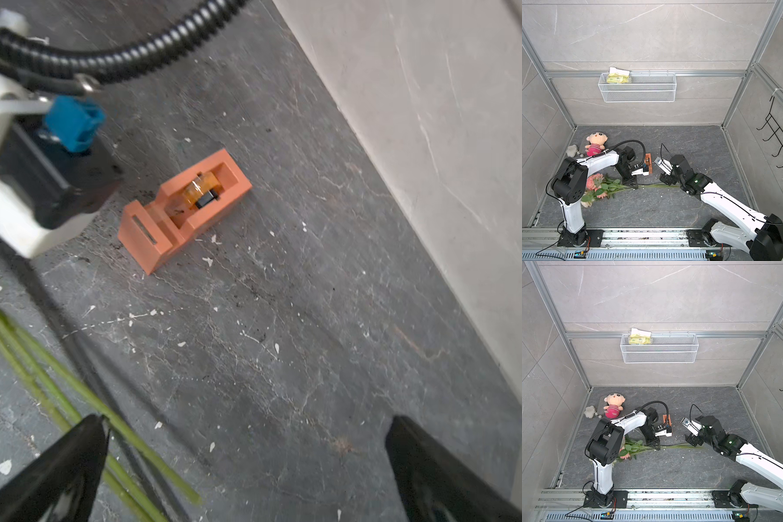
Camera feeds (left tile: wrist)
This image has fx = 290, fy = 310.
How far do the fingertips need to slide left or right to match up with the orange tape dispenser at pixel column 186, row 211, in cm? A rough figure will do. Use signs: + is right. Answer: -6
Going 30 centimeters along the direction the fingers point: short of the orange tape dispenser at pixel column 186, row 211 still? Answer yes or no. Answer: No
